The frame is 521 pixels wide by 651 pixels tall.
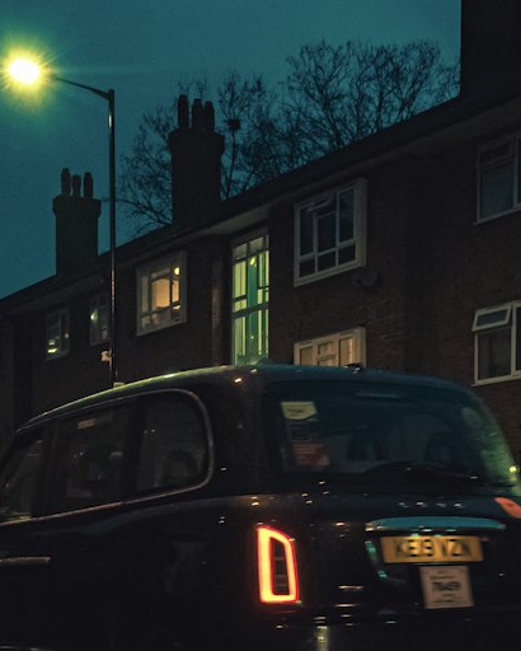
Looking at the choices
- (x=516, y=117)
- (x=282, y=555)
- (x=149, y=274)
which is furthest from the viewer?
(x=149, y=274)

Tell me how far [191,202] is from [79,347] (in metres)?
5.97

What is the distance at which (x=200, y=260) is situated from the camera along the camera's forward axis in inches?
1373

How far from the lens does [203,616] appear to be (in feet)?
22.0

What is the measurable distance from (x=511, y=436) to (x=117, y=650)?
58.0ft

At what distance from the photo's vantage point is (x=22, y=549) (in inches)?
336

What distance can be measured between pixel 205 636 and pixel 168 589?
374 mm

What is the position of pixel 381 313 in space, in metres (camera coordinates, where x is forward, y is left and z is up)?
(27.52, -2.36, 0.22)

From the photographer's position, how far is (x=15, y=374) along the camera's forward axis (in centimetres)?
4524

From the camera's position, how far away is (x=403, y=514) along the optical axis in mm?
6795

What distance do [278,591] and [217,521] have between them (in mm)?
490

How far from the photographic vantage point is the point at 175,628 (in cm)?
691

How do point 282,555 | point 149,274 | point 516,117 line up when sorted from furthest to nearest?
point 149,274 → point 516,117 → point 282,555

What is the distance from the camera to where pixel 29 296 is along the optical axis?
145 feet

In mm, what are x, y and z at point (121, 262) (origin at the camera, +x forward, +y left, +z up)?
(38545, 3794, 1687)

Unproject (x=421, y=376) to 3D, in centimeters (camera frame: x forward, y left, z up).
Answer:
(774, -89, -29)

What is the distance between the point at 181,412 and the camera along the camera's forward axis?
740cm

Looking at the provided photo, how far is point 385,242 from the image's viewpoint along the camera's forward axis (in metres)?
27.6

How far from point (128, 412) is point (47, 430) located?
3.70 ft

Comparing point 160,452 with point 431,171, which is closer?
point 160,452

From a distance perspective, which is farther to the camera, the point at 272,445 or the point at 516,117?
the point at 516,117

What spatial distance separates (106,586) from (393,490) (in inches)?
67.5

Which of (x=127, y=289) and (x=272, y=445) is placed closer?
(x=272, y=445)
